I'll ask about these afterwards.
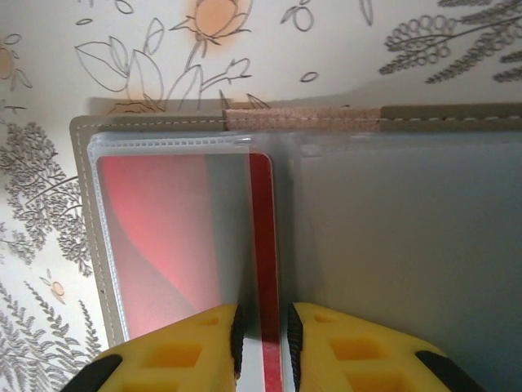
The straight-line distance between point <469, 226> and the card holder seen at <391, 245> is 16 millimetres.
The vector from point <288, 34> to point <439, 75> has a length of 36 millimetres.
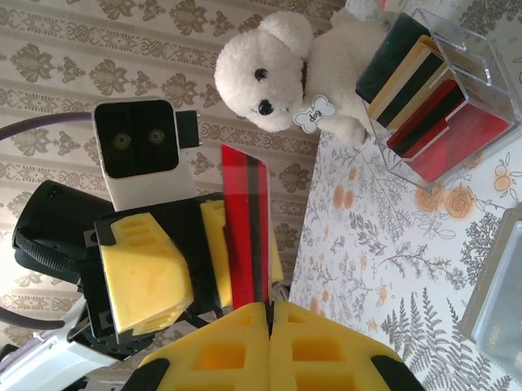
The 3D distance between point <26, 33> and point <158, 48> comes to 234 millimetres.
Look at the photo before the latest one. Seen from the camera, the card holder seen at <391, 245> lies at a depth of 71 millimetres.
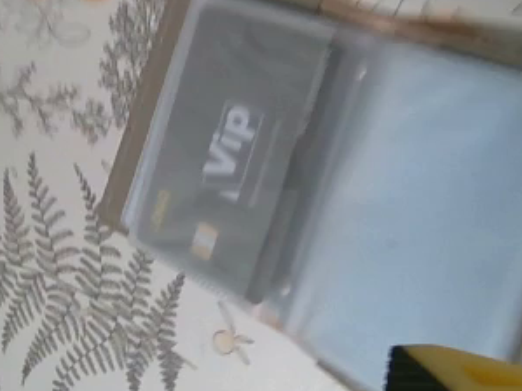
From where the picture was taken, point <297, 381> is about 228 millimetres away.
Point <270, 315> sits 221 millimetres from the camera.
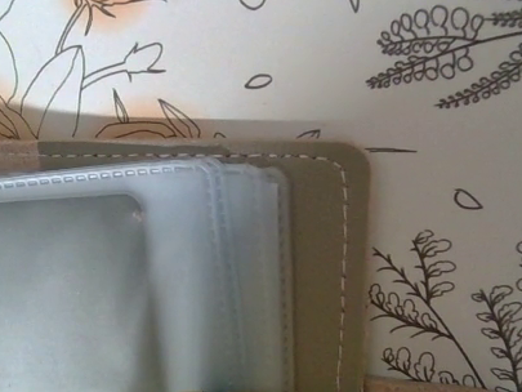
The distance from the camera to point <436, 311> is 82 millimetres.
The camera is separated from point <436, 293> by 81 millimetres.
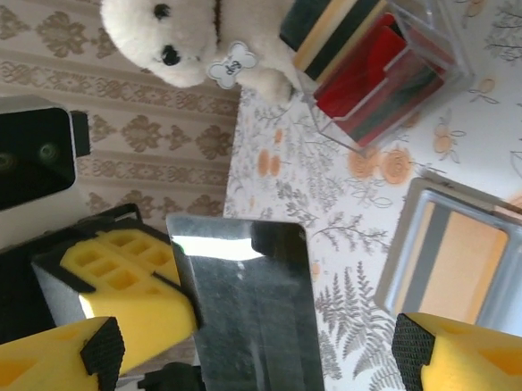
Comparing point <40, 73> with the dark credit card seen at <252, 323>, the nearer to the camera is the dark credit card seen at <252, 323>.
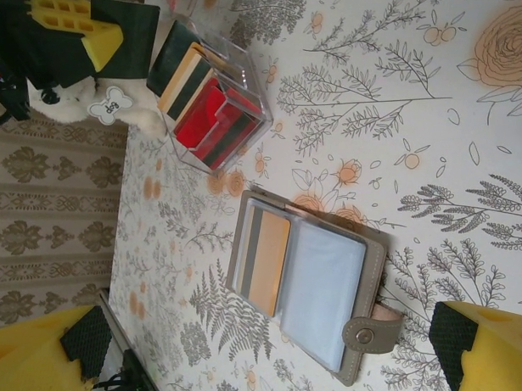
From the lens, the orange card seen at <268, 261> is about 287 millimetres away.
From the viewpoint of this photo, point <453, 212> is 183 millimetres away.
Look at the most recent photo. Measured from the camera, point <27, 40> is 242 millimetres away.
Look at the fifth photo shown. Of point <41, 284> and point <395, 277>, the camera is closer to point <41, 284>.
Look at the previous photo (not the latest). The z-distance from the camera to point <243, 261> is 107 millimetres.
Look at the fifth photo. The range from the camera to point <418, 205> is 239 millimetres.
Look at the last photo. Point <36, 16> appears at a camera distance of 245 millimetres.
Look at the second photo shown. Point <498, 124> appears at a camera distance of 231 millimetres.
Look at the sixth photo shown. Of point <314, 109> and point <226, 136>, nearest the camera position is point <314, 109>.
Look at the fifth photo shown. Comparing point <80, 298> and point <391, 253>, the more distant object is point <391, 253>.
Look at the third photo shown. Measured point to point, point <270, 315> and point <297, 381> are 25 millimetres apart.
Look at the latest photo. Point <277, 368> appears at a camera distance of 287 millimetres.
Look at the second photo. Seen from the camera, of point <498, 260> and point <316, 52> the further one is point <316, 52>.
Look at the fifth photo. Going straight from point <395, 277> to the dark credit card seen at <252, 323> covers 173 millimetres.
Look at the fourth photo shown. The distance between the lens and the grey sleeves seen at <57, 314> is 89 millimetres.
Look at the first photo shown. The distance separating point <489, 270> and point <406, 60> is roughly 48 millimetres.
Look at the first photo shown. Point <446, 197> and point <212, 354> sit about 57 millimetres from each other.
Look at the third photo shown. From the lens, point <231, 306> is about 241 millimetres away.
